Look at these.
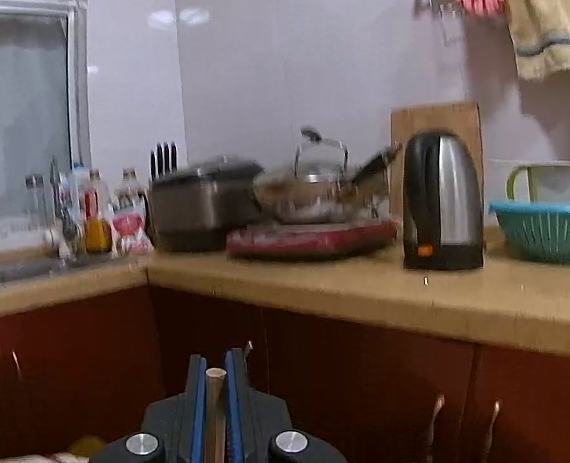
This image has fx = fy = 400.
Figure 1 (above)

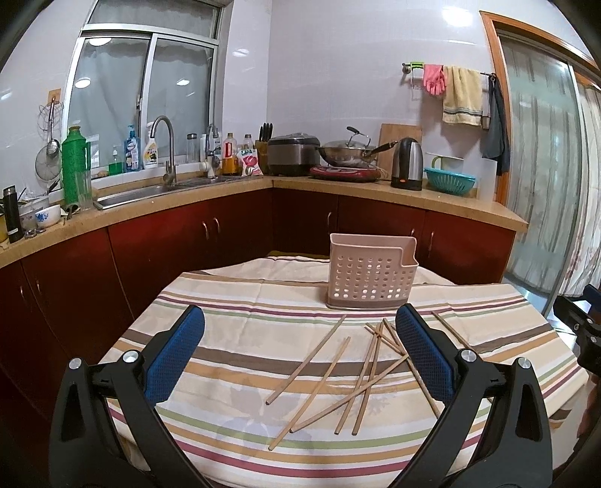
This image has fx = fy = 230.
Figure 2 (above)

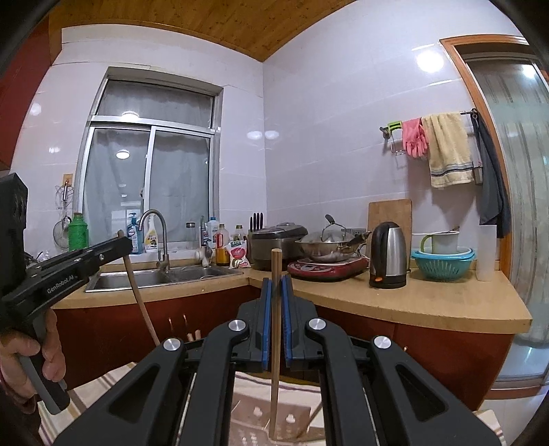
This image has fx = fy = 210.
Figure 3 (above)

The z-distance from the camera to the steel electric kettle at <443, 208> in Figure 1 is 0.59 m.
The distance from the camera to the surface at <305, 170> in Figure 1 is 0.79 m.
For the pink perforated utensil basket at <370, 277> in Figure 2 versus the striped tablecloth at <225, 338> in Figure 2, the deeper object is the pink perforated utensil basket.
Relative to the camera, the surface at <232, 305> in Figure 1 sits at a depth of 0.70 m.
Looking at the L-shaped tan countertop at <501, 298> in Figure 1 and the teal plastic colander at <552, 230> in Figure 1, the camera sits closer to the L-shaped tan countertop.
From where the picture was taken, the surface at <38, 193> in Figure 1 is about 1.20 m away.
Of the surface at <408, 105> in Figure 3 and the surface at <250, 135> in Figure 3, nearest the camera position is the surface at <408, 105> in Figure 3.
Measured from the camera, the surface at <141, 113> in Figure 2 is 0.97 m away.
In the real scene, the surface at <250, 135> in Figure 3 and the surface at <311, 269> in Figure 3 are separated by 1.40 m, point to point.
